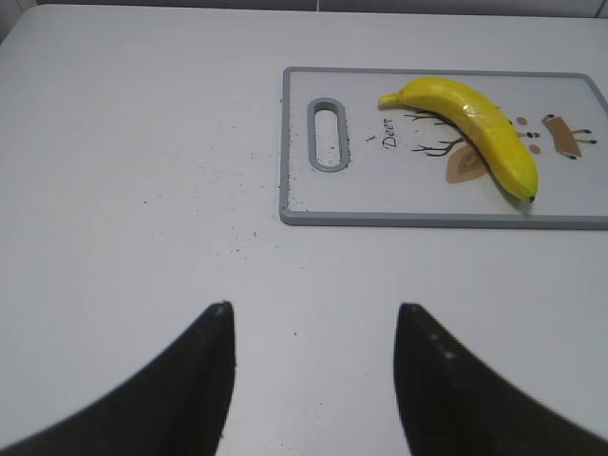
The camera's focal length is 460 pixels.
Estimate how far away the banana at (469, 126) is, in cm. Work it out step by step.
Physical span ≈ 16.3 cm
Opposite edges: (406, 84), (537, 171)
Span in the image = √((537 - 406)² + (171 - 84)²) = 157 px
Depth = focal length × physical span / span in the image = 460 × 16.3 / 157 = 47.8 cm
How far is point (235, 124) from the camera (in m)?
0.500
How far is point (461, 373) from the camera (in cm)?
8.5
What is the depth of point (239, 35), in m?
0.608
